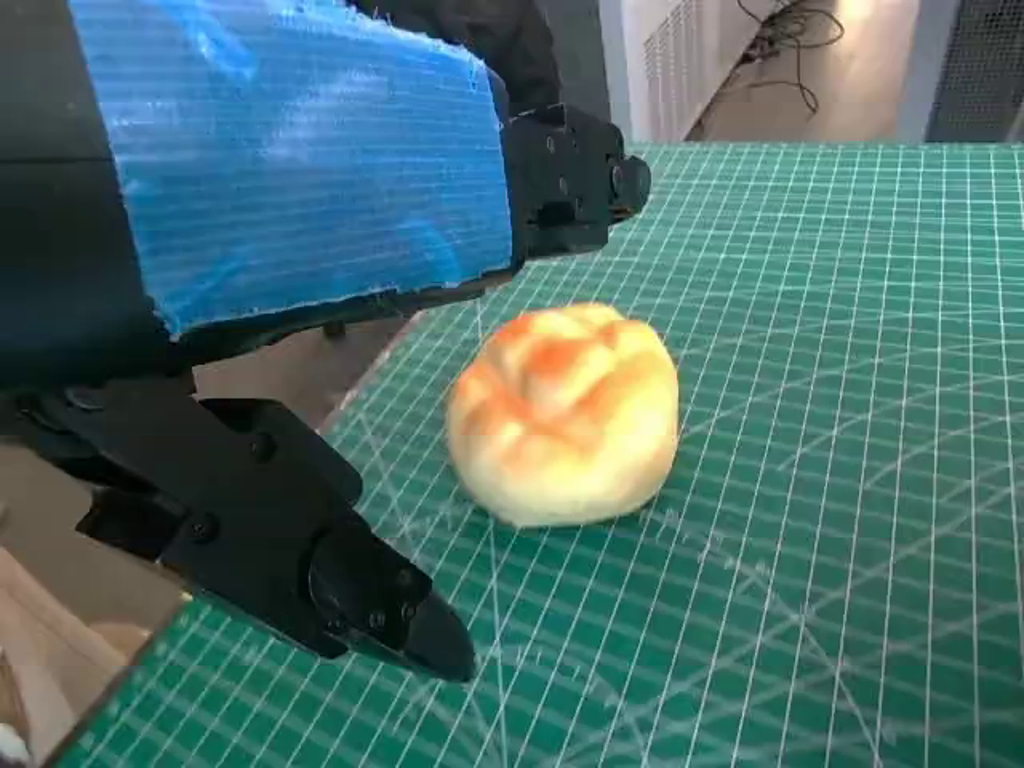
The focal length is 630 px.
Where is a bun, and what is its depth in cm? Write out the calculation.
Location: (564, 413)
Edges: (445, 435), (679, 398)
Span in pixels = √((679 - 445)² + (435 - 398)²) = 237 px
True span ≈ 7.5 cm
Depth = focal length · true span / span in pixels = 630 · 7.5 / 237 = 19.9 cm
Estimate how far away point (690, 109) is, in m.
1.873
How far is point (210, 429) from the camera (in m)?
0.077
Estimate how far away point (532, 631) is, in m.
0.182
